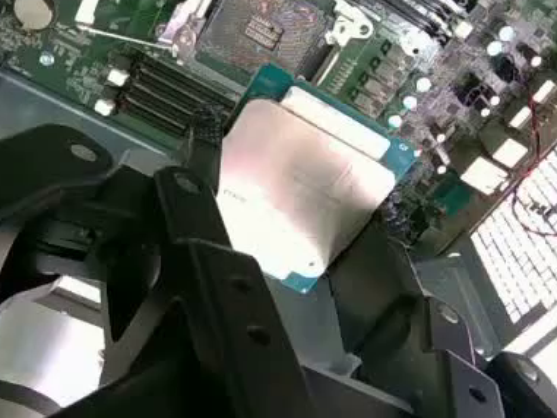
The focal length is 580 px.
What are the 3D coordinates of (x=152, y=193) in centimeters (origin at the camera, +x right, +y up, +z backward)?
(-2.4, 0.3, -10.8)

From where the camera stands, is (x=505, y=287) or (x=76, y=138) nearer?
(x=76, y=138)

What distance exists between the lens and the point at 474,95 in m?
0.338

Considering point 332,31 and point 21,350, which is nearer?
point 332,31

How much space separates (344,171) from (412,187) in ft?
0.804

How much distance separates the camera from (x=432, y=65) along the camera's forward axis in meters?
0.334

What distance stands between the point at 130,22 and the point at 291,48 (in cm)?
8.9

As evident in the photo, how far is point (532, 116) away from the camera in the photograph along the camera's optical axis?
1.102 feet

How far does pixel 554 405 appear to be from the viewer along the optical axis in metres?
0.104

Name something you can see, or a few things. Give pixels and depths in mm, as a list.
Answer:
- cpu (304,173): 143 mm

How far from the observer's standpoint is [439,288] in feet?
1.075

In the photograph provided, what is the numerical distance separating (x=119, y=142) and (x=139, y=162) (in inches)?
9.03

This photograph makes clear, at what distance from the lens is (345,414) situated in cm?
8.2

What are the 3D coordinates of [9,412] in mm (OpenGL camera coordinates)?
(-170, -129, -352)

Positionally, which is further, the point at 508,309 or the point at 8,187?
the point at 508,309

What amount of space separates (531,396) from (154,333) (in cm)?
6.8

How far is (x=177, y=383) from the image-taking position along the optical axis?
0.072 metres

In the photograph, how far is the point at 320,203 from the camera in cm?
14.8
